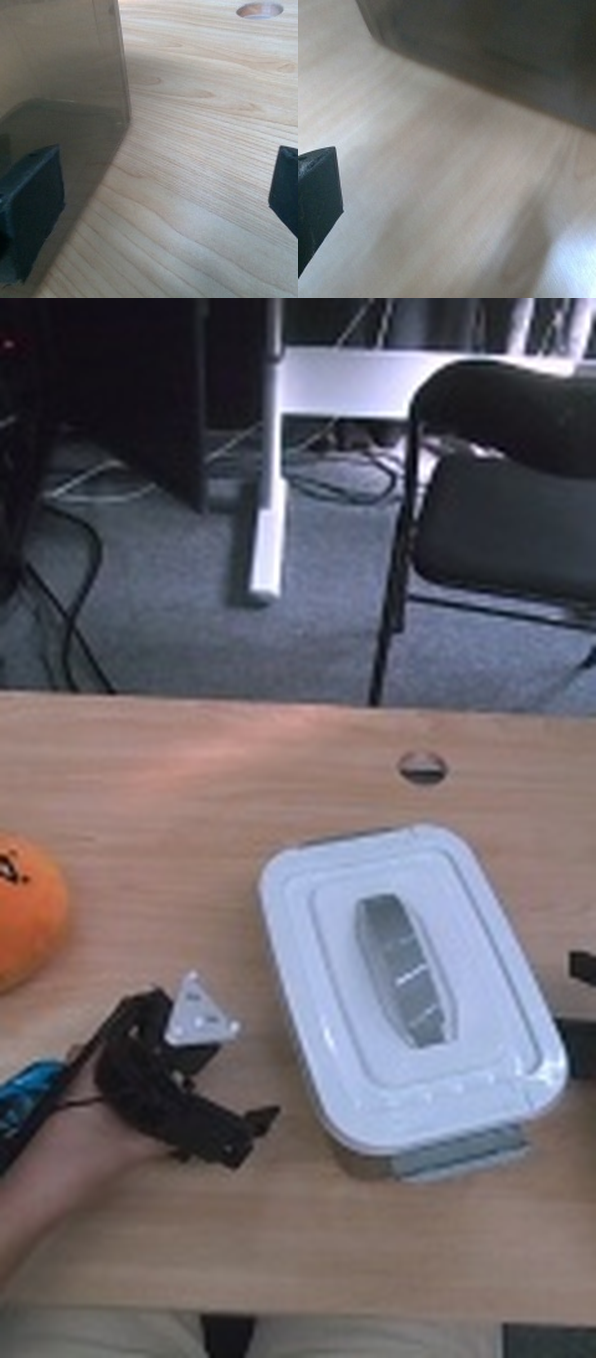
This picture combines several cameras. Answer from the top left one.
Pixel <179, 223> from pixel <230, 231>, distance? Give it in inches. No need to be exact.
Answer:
About 1 in.
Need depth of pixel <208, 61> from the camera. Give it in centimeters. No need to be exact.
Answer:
About 25 cm.
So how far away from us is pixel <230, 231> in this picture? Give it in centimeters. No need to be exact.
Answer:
About 14 cm.
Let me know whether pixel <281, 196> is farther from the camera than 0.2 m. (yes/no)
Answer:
No.
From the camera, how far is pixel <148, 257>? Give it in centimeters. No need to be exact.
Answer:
About 14 cm.
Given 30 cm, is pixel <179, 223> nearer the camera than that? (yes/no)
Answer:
Yes.
